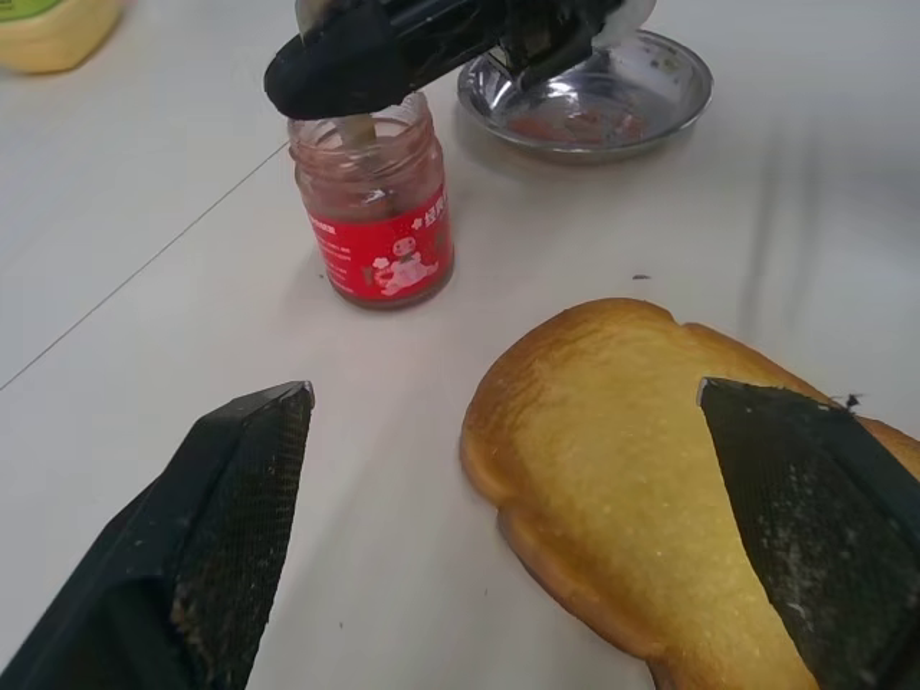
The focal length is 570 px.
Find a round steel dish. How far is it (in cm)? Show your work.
Location: (611, 108)
Opposite edges: (474, 120), (711, 82)
Size in pixels = sqrt((711 - 474)^2 + (120 - 82)^2) = 240 px
True size: about 13.1 cm
Depth = focal length * true size / size in pixels = 570 * 13.1 / 240 = 31.1 cm
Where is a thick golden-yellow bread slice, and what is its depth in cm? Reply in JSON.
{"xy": [590, 444], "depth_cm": 18.1}
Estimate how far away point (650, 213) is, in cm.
27.6
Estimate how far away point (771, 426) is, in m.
0.078
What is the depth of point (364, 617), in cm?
17.2
